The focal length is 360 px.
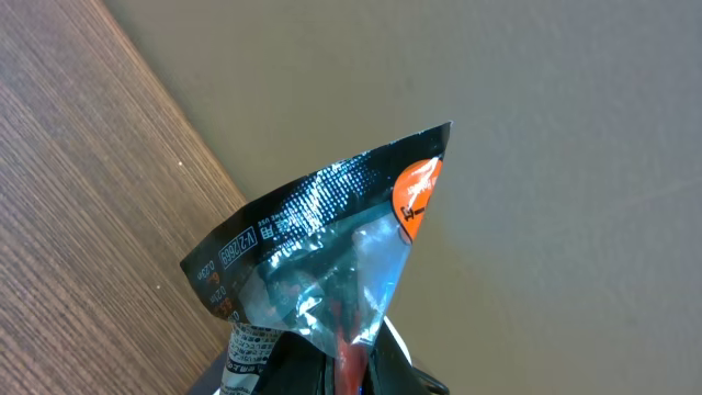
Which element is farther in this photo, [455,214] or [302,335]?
[455,214]

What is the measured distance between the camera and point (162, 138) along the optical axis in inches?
10.53

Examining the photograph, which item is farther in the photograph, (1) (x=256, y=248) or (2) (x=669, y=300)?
(2) (x=669, y=300)

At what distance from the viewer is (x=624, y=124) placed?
0.20 metres

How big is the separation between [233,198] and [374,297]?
0.25 meters

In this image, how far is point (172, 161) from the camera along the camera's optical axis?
265 millimetres

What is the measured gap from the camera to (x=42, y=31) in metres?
0.23

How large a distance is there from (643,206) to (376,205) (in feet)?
0.70

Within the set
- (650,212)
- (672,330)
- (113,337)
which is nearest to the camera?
(113,337)

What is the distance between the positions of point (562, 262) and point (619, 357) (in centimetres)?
8.3

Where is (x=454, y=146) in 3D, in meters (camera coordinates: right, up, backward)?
(0.070, 0.033, -0.233)

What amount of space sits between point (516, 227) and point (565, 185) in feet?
0.13

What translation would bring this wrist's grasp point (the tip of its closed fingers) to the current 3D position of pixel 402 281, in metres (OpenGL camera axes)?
(0.044, -0.033, -0.192)

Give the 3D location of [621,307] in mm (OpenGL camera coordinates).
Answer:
(182, -74, -233)

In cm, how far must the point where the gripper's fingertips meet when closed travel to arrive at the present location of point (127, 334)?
15.7

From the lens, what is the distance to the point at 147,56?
0.941 ft

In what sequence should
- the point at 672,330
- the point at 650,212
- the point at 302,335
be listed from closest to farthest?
the point at 302,335 → the point at 650,212 → the point at 672,330

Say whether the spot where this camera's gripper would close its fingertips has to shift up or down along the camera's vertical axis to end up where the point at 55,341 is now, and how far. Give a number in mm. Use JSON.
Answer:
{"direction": "down", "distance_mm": 33}

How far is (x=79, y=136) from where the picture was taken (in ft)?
0.72

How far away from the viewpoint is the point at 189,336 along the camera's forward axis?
8.46 inches

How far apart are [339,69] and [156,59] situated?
0.519 ft

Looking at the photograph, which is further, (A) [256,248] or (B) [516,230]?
(B) [516,230]

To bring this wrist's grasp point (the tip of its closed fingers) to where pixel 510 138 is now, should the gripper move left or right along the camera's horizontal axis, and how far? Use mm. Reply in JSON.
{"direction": "right", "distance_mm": 101}

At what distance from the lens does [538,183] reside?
0.732ft

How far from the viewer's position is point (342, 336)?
0.228 feet

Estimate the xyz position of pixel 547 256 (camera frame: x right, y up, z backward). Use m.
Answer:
(0.135, -0.040, -0.238)
